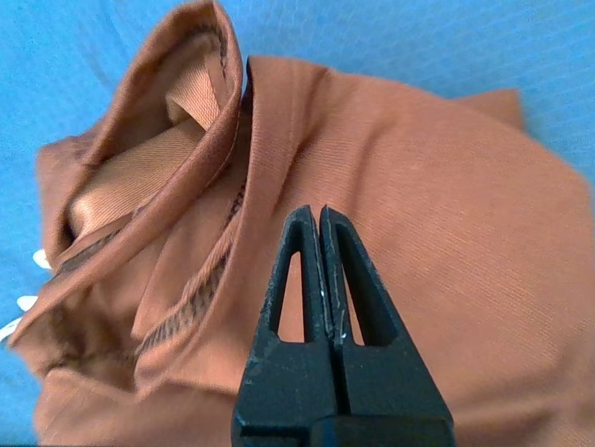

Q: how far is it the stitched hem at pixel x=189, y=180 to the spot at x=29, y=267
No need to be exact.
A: A string stretched from the stitched hem at pixel x=189, y=180 to the spot at x=29, y=267 would measure 13 cm.
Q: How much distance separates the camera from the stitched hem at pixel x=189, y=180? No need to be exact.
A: Looking through the camera, the stitched hem at pixel x=189, y=180 is about 19 cm away.
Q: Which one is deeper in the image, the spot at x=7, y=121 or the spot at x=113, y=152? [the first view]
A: For the spot at x=113, y=152 versus the spot at x=7, y=121, the deeper object is the spot at x=7, y=121.
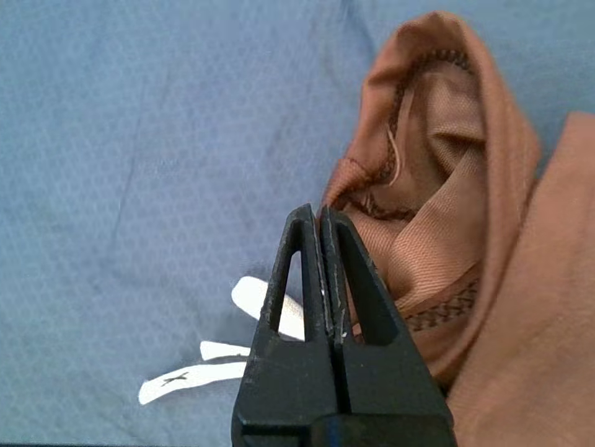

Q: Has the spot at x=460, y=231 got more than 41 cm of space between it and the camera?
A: no
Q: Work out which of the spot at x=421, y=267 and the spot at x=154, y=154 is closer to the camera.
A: Of the spot at x=421, y=267 and the spot at x=154, y=154, the shallower in depth is the spot at x=421, y=267.
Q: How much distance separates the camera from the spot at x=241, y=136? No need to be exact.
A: The camera is separated from the spot at x=241, y=136 by 21 cm.
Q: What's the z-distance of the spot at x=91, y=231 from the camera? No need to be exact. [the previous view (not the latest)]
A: Seen from the camera, the spot at x=91, y=231 lies at a depth of 20 cm.
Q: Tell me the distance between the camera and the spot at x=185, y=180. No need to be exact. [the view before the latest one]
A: The depth at the spot at x=185, y=180 is 19 cm.
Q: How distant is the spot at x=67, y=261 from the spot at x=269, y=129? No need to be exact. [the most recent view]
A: Between the spot at x=269, y=129 and the spot at x=67, y=261, the distance is 13 cm.
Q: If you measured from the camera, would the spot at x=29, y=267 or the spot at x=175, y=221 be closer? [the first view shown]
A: Between the spot at x=175, y=221 and the spot at x=29, y=267, the nearer to the camera turns out to be the spot at x=175, y=221.
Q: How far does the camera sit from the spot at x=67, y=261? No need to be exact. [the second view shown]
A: The spot at x=67, y=261 sits 21 cm from the camera.
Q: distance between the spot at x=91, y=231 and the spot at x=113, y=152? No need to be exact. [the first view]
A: The estimated distance from the spot at x=113, y=152 to the spot at x=91, y=231 is 4 cm.
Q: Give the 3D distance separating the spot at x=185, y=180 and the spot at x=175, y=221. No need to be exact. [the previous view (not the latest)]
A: The straight-line distance between the spot at x=185, y=180 and the spot at x=175, y=221 is 3 cm.
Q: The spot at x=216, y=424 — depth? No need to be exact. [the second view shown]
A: The picture puts the spot at x=216, y=424 at a depth of 19 cm.
